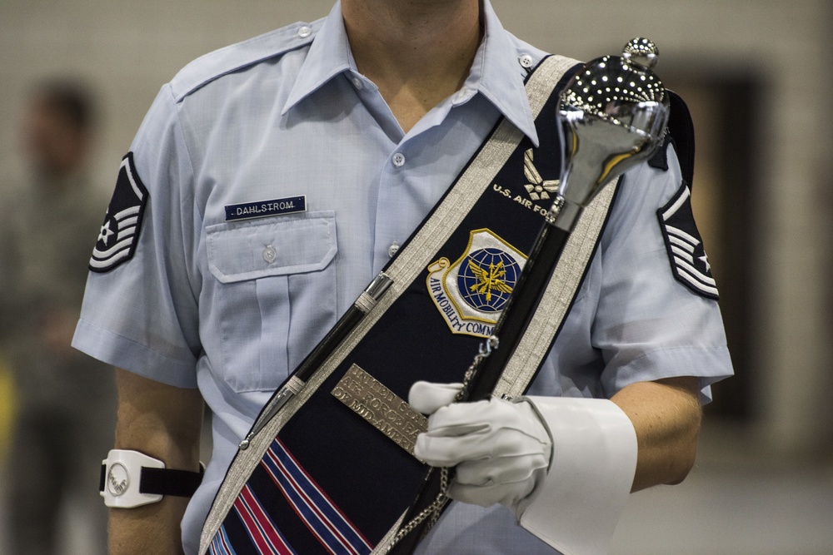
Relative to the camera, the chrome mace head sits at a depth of 111 centimetres.
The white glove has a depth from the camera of 114 centimetres.
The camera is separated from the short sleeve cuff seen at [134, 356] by 141 centimetres.
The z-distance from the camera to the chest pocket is 135 centimetres.
